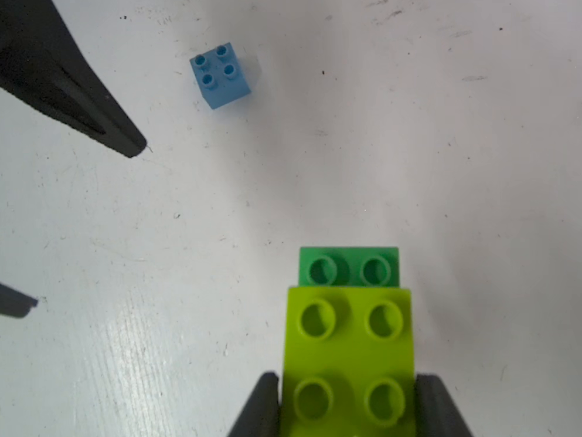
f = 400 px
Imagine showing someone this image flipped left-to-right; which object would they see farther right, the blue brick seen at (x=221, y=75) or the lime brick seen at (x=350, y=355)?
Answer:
the blue brick
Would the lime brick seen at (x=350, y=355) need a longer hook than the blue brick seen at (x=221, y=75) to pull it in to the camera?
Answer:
no
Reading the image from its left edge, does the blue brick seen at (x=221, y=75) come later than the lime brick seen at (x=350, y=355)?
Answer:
no
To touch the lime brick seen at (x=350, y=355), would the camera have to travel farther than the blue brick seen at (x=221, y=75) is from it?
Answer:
no
